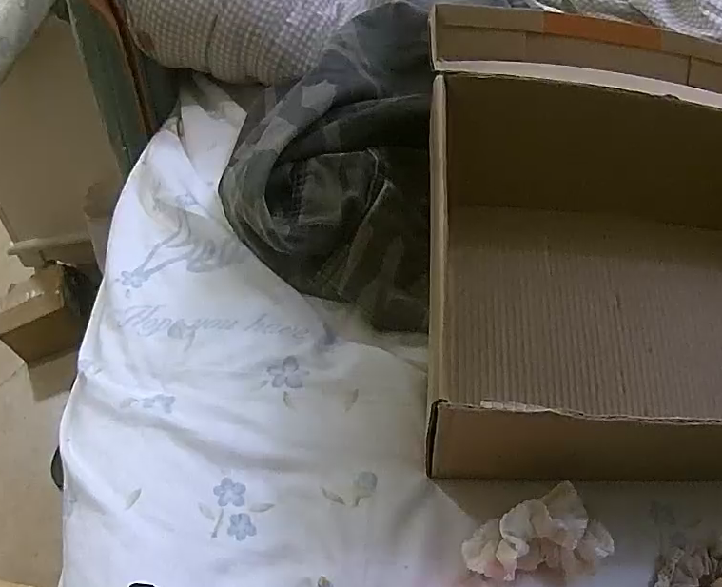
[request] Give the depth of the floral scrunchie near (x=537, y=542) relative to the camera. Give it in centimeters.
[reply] Depth: 22.5 centimeters.
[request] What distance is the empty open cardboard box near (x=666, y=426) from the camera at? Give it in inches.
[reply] The empty open cardboard box near (x=666, y=426) sits about 7.3 inches away.
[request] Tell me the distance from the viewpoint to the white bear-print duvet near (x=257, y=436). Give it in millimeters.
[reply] The white bear-print duvet near (x=257, y=436) sits about 289 millimeters away.
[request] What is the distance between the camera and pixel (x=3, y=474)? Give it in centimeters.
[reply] Roughly 82.6 centimeters.
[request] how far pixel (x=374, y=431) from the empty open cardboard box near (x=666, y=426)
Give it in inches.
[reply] Around 5.8 inches.
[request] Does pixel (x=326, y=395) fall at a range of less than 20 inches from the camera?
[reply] yes
